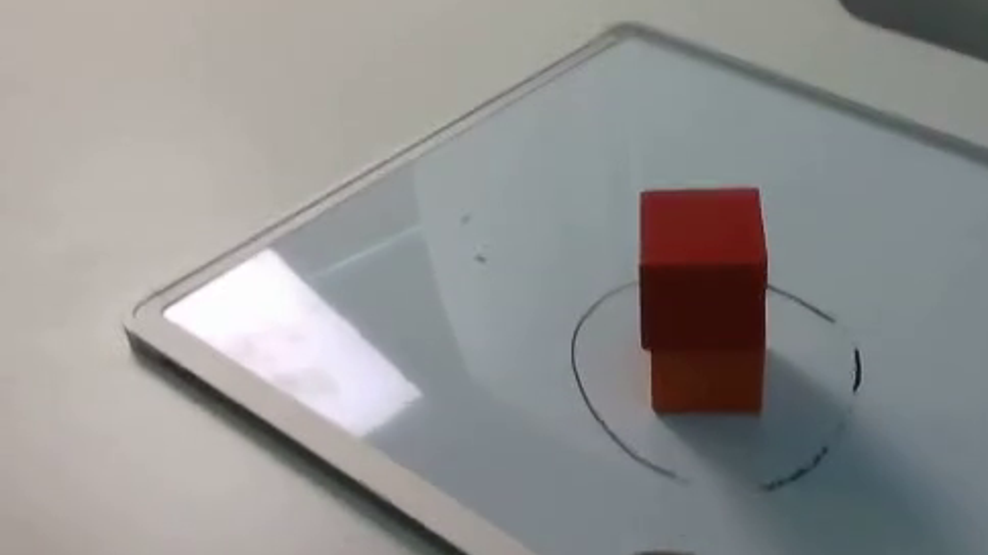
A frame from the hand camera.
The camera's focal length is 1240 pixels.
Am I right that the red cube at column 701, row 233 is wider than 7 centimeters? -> no
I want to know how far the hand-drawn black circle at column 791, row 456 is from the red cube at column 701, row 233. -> My estimate is 10.8 centimeters.
